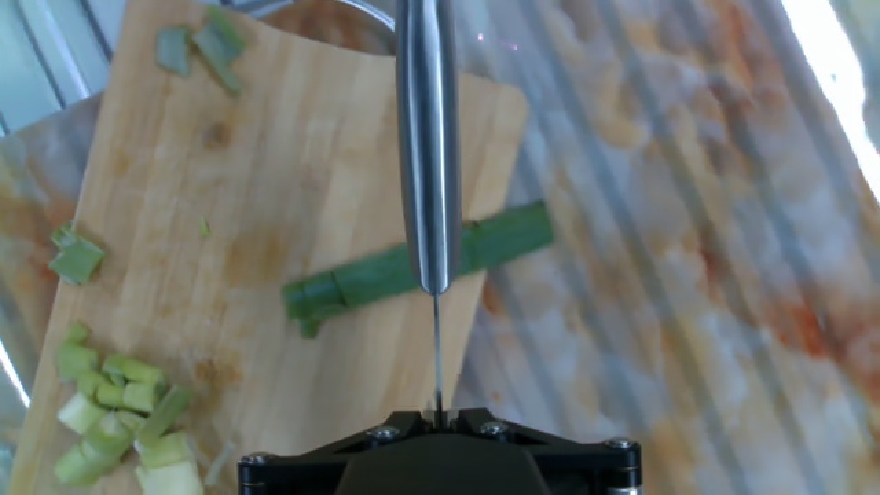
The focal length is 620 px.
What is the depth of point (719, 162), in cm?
35.7
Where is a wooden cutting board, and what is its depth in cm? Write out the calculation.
Pixel: (270, 162)
Edge pixels: (216, 452), (317, 42)
Size in pixels = sqrt((317 - 216)^2 + (452 - 42)^2) = 422 px
Real size: about 24.0 cm
Depth = focal length * real size / size in pixels = 620 * 24.0 / 422 = 35.3 cm
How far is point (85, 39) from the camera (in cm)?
37.4
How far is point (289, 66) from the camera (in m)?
0.351
